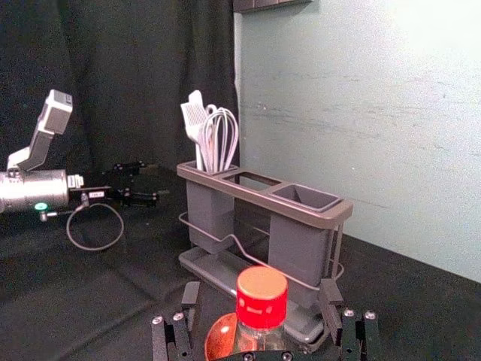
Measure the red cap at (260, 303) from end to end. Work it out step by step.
Actual span ≈ 3.3 cm
Opposite edges: (260, 328), (262, 266)
Span in pixels = √((262 - 260)² + (328 - 266)²) = 62 px
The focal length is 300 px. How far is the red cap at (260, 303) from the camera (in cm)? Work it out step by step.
Depth = focal length × actual span / span in pixels = 300 × 3.3 / 62 = 16.0 cm
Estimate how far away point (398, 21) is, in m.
0.662
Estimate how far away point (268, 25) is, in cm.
88.6
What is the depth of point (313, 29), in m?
0.797
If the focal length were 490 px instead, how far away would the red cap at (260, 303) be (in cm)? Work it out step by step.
Depth = focal length × actual span / span in pixels = 490 × 3.3 / 62 = 26.1 cm
